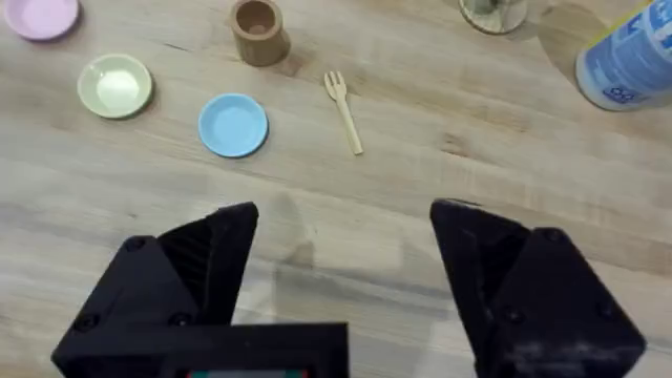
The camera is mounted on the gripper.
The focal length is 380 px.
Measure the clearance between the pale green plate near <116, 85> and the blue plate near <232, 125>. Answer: 6.0 centimetres
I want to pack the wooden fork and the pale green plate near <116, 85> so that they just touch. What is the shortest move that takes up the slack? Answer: 20.3 centimetres
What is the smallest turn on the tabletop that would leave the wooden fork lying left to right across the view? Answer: 73 degrees
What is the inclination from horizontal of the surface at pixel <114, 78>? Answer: 2 degrees
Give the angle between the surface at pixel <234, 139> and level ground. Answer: 3 degrees
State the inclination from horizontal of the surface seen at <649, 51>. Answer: 87 degrees
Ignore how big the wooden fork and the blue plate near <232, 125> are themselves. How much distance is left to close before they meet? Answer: 8.3 centimetres
